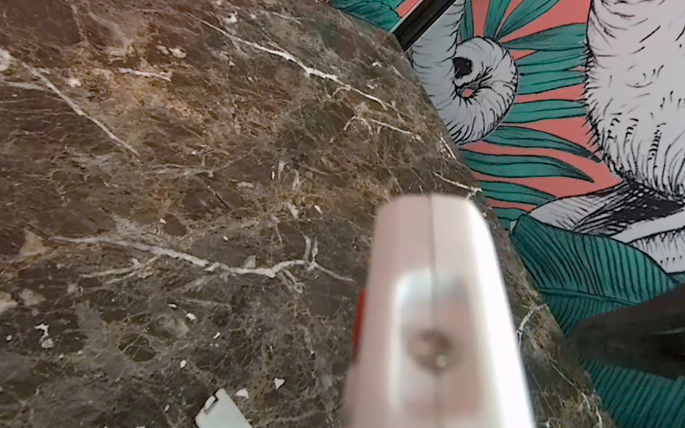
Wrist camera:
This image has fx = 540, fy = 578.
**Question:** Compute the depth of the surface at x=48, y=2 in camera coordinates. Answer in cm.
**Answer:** 41.9 cm

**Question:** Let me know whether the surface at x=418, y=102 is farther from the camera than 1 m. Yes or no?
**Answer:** No

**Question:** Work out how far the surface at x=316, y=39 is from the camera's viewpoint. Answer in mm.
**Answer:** 680 mm

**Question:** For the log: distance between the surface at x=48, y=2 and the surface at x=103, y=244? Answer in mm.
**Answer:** 192 mm

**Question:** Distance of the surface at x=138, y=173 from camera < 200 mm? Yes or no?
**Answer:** No

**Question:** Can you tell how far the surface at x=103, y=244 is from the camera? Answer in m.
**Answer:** 0.350 m

